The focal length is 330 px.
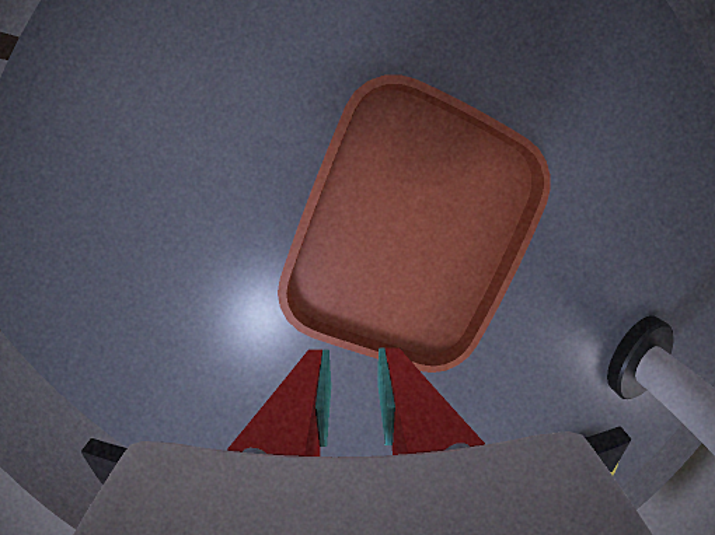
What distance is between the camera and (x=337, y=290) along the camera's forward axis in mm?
212

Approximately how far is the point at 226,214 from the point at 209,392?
143mm

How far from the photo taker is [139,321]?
0.215 meters

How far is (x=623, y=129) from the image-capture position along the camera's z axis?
188 mm

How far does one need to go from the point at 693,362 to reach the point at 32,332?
782 millimetres

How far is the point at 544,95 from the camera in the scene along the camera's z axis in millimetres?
182

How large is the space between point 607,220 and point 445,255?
145 mm

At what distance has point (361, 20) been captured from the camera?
165 mm

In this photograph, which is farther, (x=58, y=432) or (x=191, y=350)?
(x=58, y=432)

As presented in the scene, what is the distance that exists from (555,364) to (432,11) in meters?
0.288

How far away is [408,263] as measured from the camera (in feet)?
0.685

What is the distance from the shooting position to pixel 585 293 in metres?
0.226

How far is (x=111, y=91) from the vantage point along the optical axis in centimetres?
16.5

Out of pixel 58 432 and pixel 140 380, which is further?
pixel 58 432

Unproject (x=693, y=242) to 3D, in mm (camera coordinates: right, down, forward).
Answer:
(351, -26, 221)

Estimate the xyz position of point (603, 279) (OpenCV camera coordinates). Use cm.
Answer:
(20.4, 1.0, 22.4)
